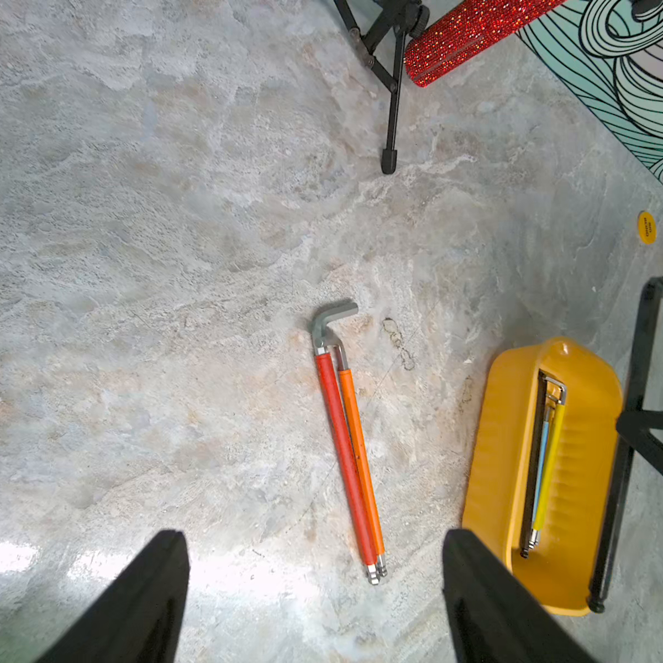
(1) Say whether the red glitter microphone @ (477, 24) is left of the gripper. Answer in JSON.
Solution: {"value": false}
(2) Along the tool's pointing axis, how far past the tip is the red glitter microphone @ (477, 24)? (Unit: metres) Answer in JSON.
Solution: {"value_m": 0.301}
